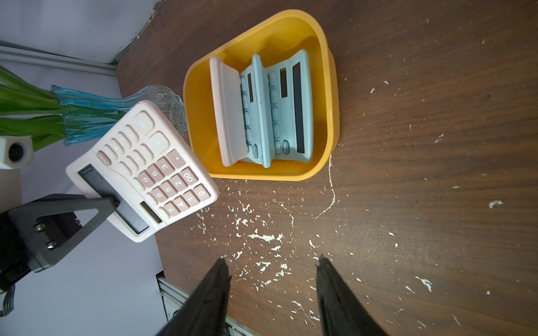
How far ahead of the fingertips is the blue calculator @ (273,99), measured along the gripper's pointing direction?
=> About 7.7 inches
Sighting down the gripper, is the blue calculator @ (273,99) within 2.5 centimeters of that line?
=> No
